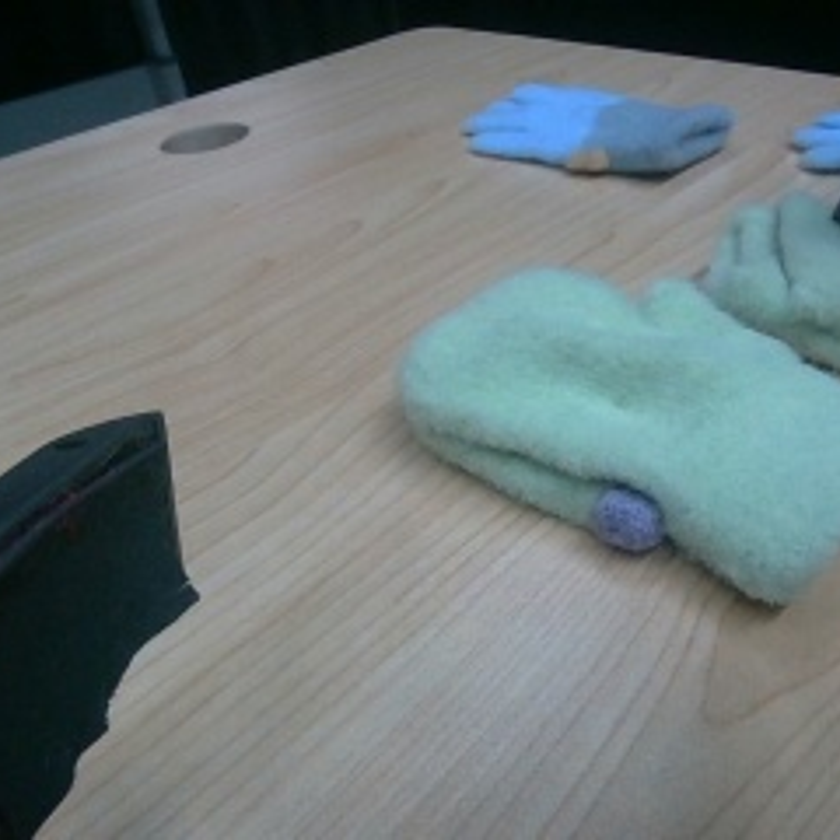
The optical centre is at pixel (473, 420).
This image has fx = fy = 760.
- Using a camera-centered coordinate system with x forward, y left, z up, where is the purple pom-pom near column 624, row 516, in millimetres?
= (159, -32, -20)
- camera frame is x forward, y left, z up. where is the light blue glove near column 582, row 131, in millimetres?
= (345, -50, 132)
